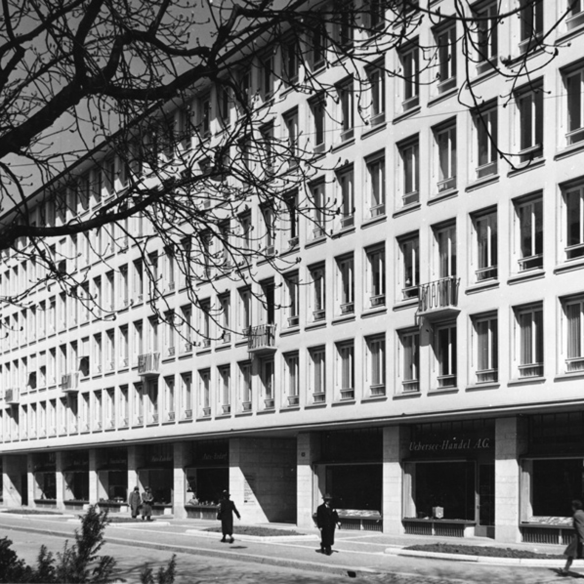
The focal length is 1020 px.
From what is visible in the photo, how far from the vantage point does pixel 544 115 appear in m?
28.2

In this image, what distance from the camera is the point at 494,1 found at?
29.9m

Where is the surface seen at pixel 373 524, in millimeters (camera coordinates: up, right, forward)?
(-8070, 2828, 35344)

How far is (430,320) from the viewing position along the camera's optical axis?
105ft

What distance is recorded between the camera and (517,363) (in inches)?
1131

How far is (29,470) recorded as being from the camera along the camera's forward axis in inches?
2736

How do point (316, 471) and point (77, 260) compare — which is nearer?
point (316, 471)

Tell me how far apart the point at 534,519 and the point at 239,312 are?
17830 millimetres

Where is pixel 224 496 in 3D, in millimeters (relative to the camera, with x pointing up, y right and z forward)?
(-6093, -2025, 30422)

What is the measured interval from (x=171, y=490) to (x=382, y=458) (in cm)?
1774

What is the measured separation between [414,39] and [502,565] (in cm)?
1699

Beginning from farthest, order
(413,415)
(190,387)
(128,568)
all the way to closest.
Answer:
(190,387), (413,415), (128,568)

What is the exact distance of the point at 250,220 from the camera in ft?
137

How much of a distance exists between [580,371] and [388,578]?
15.0 meters

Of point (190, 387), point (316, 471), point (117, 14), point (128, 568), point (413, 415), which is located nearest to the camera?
point (117, 14)

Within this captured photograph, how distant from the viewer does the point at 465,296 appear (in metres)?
30.7

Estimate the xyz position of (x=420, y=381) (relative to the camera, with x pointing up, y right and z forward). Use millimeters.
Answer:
(-2824, 4062, 32281)

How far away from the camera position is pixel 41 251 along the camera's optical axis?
30.1 feet

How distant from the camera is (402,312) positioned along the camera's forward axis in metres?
33.3

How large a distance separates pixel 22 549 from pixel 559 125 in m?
18.4

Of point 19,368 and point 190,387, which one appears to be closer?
point 190,387

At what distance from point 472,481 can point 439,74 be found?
23.9m

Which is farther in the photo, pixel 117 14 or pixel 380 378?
pixel 380 378
